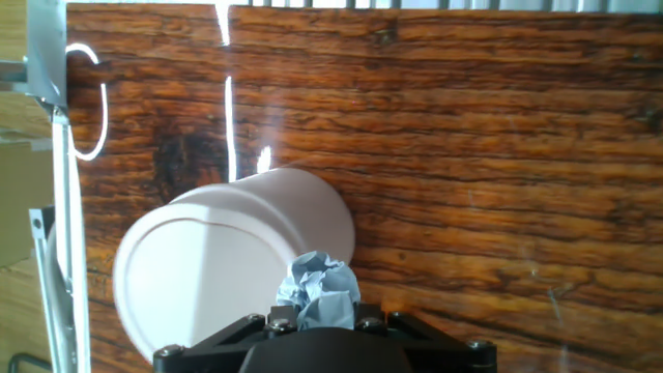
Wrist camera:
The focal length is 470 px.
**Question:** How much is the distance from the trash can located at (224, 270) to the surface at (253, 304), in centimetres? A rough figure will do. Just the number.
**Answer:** 3

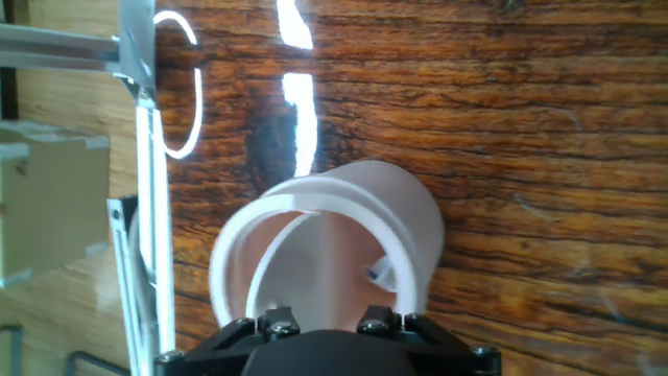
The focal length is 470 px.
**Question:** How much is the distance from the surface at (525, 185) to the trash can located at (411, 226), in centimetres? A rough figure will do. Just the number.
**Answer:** 13

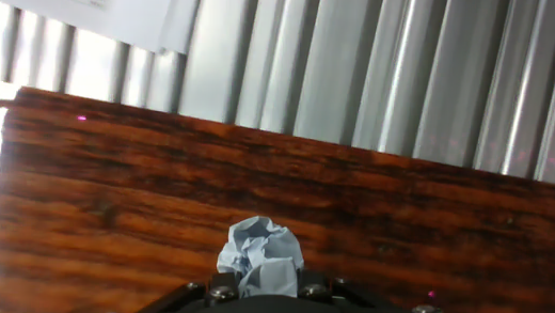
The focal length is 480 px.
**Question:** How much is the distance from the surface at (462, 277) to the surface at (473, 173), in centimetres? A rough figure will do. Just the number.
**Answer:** 7

